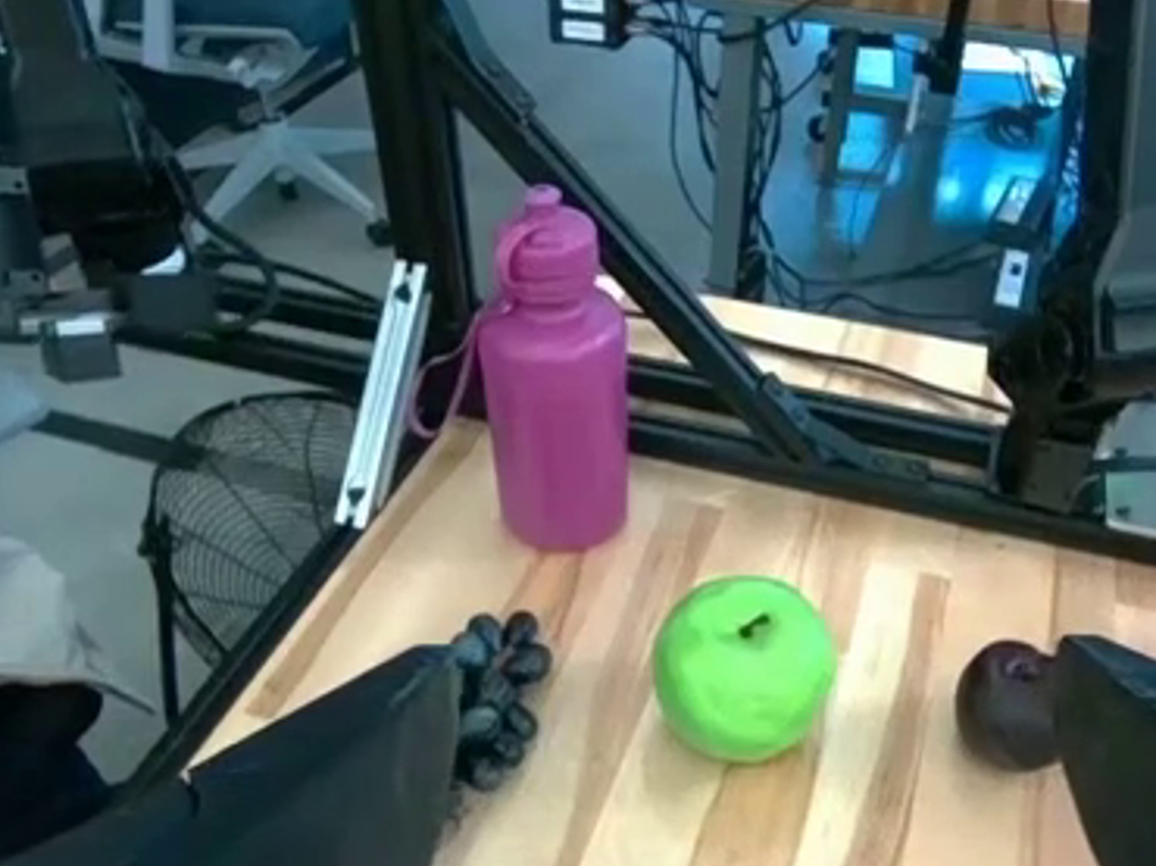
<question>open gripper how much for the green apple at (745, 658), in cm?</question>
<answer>7.8 centimetres</answer>
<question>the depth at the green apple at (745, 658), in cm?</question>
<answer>42.7 centimetres</answer>
